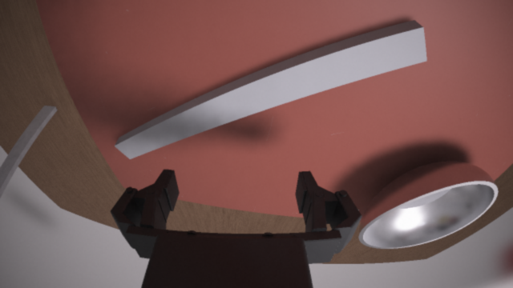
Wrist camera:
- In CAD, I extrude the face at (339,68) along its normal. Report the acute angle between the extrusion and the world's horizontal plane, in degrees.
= 90
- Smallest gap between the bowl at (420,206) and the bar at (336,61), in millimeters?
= 100
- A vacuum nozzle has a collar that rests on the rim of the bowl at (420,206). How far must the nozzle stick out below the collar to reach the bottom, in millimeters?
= 45
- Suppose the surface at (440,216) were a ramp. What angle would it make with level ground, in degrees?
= 51
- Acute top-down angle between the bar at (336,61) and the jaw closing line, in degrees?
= 30
